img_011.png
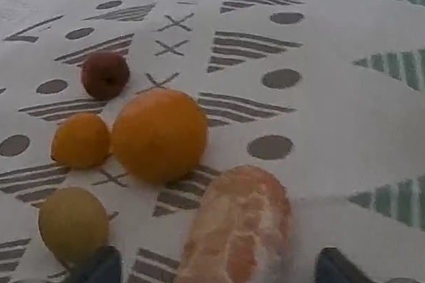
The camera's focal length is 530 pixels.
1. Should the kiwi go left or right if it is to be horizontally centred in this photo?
right
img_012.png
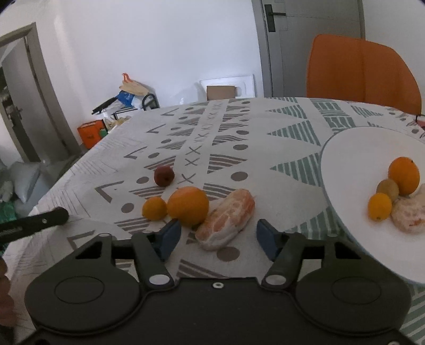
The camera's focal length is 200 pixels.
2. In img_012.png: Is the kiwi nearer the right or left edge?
right
